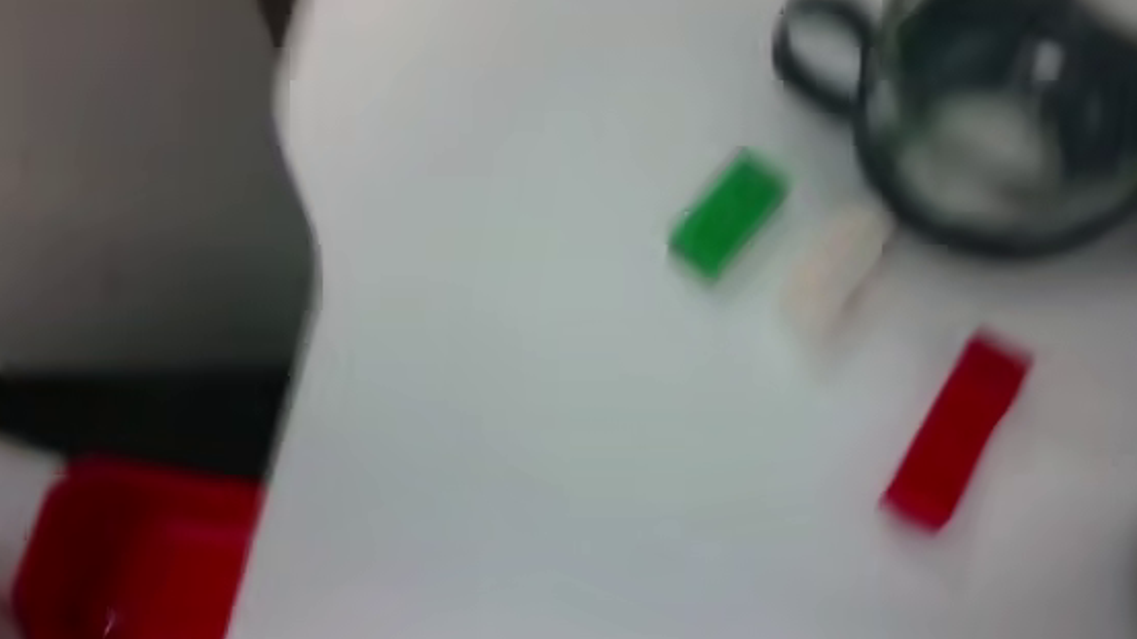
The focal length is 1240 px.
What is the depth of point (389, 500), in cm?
31.0
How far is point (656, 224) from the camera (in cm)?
33.2
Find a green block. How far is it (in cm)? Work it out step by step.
Pixel: (747, 192)
Edges: (688, 262), (769, 167)
Size in pixels = √((769 − 688)² + (262 − 167)²) = 125 px
Physical size ≈ 3.5 cm
Depth = focal length × physical size ÷ size in pixels = 1240 × 3.5 ÷ 125 = 34.7 cm
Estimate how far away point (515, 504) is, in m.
0.308
